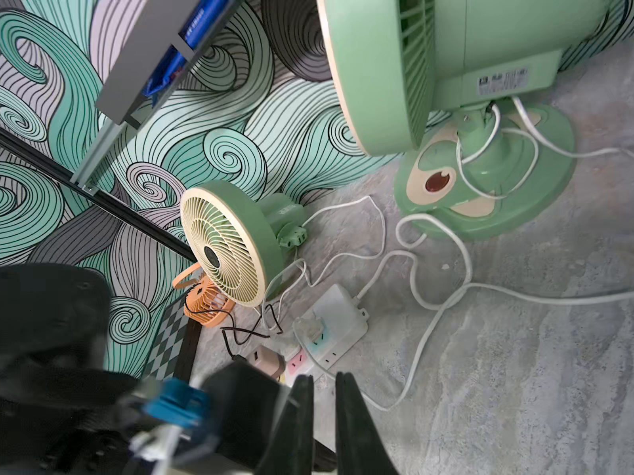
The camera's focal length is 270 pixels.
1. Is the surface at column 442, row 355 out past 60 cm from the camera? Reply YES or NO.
NO
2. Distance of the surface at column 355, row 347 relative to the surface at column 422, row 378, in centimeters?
9.7 cm
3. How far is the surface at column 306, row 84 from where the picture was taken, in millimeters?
474 mm
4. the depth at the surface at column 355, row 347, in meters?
0.371 m
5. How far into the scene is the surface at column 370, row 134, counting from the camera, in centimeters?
21.9 cm
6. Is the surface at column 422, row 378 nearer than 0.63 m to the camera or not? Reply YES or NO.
YES
